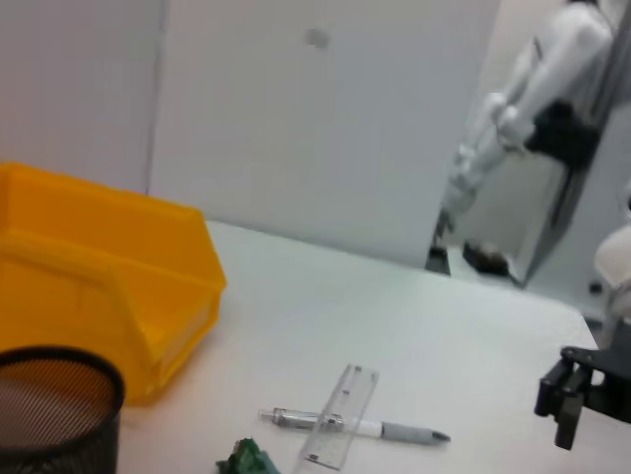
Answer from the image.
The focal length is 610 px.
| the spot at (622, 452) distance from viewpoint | 51 centimeters |
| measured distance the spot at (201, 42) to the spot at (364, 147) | 24 centimeters |
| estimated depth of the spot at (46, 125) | 60 centimeters |
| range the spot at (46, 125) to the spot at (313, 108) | 32 centimeters |
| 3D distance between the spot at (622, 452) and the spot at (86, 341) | 44 centimeters |
